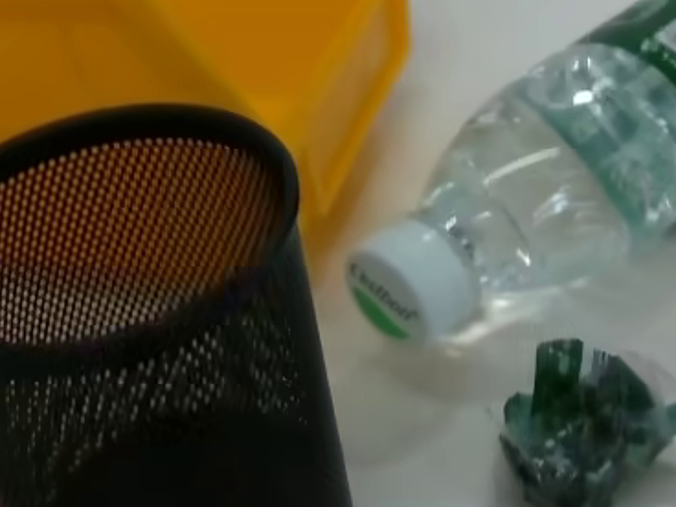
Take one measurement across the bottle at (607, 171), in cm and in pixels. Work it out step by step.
True size ≈ 5.9 cm
Endpoints: (539, 64), (650, 239)
Size in the image = √((650 − 539)² + (239 − 64)²) = 207 px
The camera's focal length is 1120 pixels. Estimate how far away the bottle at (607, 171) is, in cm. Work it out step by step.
Depth = focal length × true size / size in the image = 1120 × 5.9 / 207 = 31.9 cm
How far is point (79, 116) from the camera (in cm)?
25.3
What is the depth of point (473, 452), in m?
0.286
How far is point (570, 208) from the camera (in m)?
0.304
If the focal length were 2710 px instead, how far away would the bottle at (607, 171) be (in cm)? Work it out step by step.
Depth = focal length × true size / size in the image = 2710 × 5.9 / 207 = 77.2 cm
